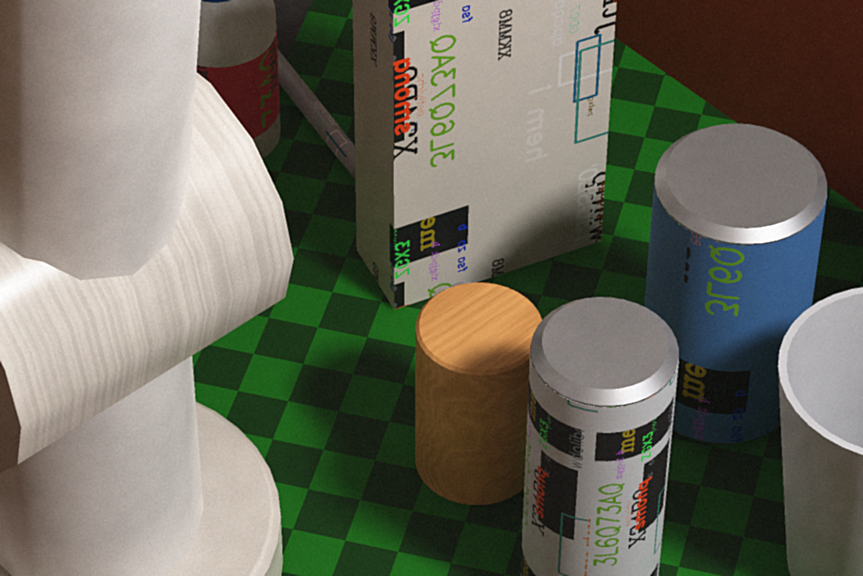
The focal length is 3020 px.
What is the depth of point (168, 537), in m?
1.12
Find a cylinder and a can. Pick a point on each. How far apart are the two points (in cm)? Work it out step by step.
Cylinder: pixel (473, 391), depth ≈ 114.9 cm
Can: pixel (733, 271), depth ≈ 114.5 cm
Offset in the image plane ≈ 10.9 cm
Depth offset = 114.9 - 114.5 = 0.4 cm
Distance = √(offset in the image plane² + depth offset²) = √(10.9² + 0.4²) = 10.9 cm
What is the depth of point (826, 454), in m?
1.08
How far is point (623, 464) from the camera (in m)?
1.08
